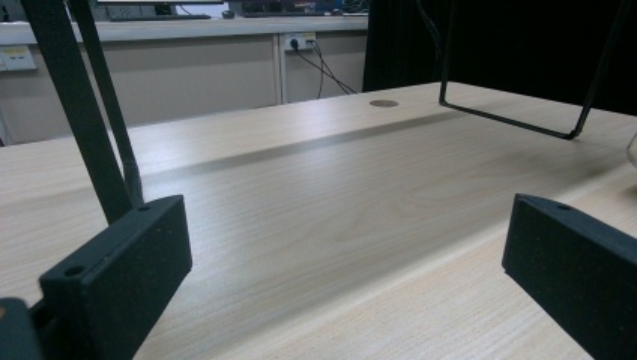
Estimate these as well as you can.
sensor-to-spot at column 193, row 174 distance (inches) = 13
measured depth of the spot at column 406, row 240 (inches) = 9
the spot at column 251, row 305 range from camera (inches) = 7
